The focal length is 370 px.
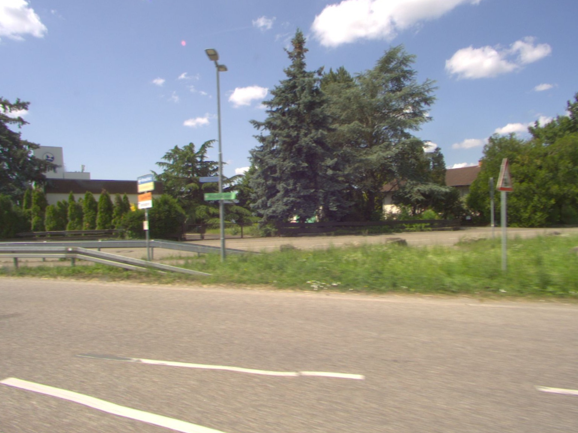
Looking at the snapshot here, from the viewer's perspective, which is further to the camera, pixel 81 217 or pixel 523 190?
pixel 523 190

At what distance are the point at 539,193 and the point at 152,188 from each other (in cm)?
3519

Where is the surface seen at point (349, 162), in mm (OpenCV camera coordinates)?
(5329, -4628, 32844)

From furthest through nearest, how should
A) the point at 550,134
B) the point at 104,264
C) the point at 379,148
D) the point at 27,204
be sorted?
the point at 550,134
the point at 379,148
the point at 27,204
the point at 104,264

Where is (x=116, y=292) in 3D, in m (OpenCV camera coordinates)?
(-3.83, 1.61, 8.16)

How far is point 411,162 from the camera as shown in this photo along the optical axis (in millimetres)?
38155

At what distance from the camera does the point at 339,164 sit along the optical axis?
88.8 feet

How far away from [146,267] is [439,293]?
7.30 m

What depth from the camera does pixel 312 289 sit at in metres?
8.16

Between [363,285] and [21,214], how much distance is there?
22639 mm

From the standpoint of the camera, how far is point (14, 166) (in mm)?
23501

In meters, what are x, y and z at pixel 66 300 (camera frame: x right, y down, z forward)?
(-4.44, 1.61, 7.33)

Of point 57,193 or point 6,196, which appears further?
point 57,193

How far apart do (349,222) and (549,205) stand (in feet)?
64.6

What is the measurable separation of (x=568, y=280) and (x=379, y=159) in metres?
23.0

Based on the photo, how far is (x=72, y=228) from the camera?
22.4 m

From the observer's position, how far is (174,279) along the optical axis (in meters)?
9.29

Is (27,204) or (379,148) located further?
(379,148)

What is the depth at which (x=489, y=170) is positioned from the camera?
3655 cm

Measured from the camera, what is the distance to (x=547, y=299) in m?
7.09

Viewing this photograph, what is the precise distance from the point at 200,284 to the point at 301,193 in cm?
1704

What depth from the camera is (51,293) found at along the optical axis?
8.04 meters

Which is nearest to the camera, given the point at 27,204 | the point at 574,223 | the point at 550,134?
the point at 27,204
